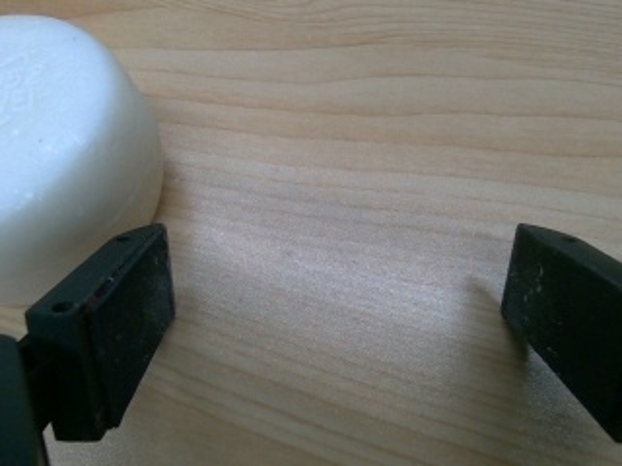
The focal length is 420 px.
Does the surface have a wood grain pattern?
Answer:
Yes, the surface has a wood grain pattern.
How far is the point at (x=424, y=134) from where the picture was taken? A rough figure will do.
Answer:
127 mm
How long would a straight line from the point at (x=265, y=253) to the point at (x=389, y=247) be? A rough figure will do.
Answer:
32 mm
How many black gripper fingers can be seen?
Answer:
Two
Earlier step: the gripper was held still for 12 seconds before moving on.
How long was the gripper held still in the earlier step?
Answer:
12 seconds
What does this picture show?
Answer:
A smooth, rounded white object that looks like a bar of soap sits on a light wood-grain surface, with the black fingers of an open gripper at the left and right edges.
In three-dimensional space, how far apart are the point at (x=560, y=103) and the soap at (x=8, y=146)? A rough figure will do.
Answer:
149 mm
